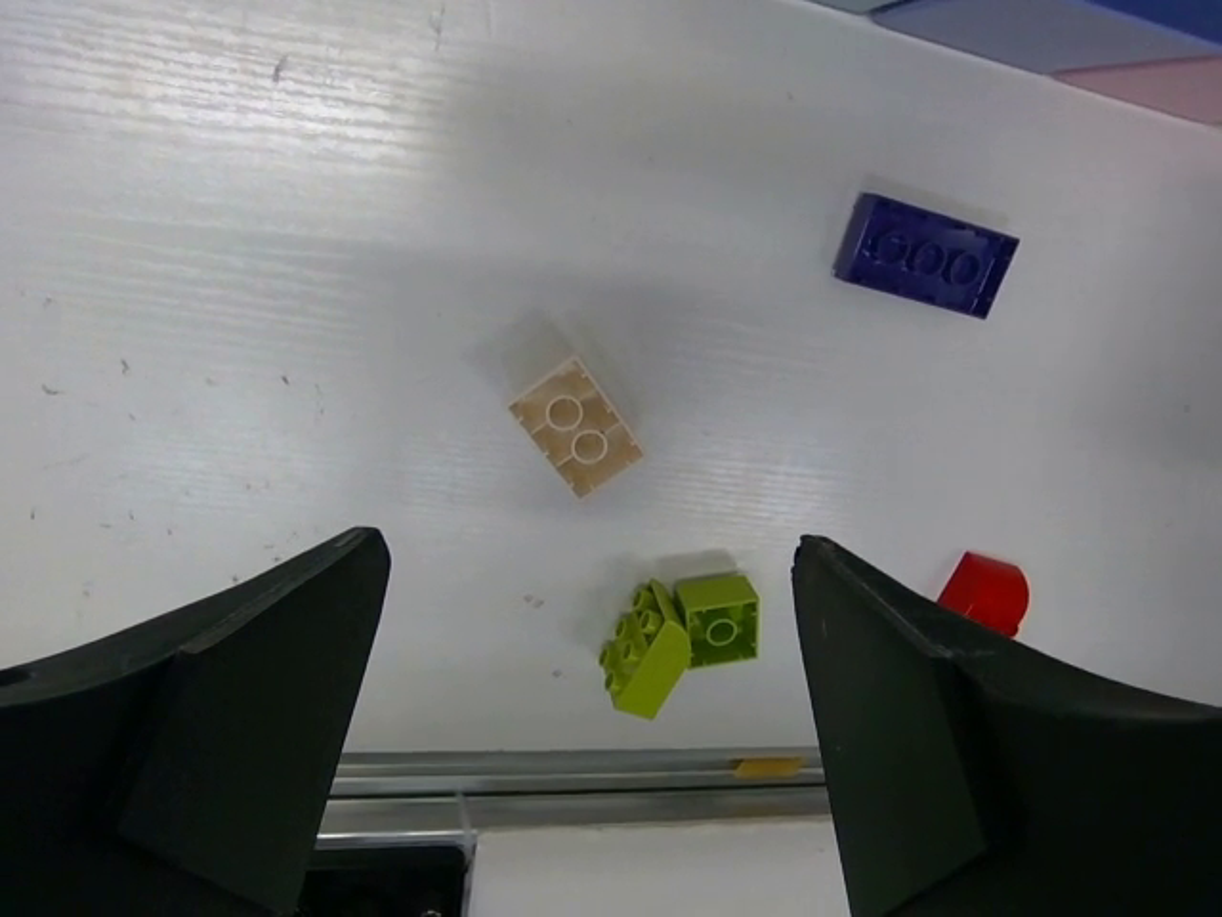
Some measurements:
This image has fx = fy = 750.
A string stretched from the beige lego @ (566, 411) to the dark blue lego @ (902, 249) would measure 14 centimeters.
Measured along its longest side, the lime green lego @ (646, 658) is about 5 centimeters.
The real-world width of the beige lego @ (566, 411) is close to 3 centimeters.
The actual length of the beige lego @ (566, 411) is close to 4 centimeters.
